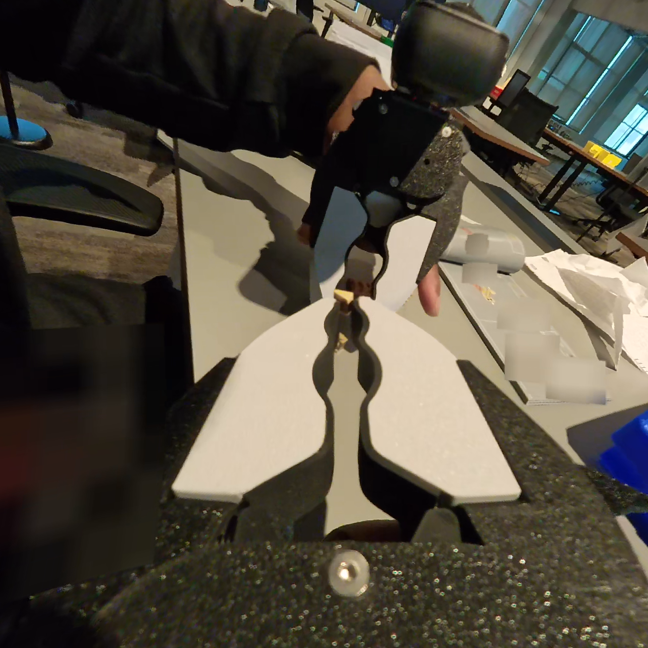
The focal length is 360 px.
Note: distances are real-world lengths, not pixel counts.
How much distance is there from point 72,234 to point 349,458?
1.473 metres

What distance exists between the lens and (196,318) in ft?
0.741

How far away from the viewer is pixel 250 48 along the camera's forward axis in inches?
10.56

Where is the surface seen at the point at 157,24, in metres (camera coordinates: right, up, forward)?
(-0.117, 0.213, 0.266)

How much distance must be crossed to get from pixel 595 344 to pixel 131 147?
2.156 m

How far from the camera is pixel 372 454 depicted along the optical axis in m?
0.070

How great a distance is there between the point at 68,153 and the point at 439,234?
1998 millimetres

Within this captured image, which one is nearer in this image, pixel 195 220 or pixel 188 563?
pixel 188 563

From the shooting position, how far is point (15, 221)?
125.8 centimetres

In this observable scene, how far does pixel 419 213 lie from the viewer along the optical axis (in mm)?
225

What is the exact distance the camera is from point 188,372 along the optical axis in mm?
207

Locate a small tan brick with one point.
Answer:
(344, 297)

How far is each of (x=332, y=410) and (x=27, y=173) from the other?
386 millimetres

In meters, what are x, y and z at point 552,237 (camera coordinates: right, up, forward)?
(0.455, 0.170, 0.679)

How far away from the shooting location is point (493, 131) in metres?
2.444

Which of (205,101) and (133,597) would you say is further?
(205,101)

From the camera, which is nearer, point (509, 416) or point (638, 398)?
point (509, 416)

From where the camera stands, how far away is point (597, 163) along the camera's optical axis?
3.649m
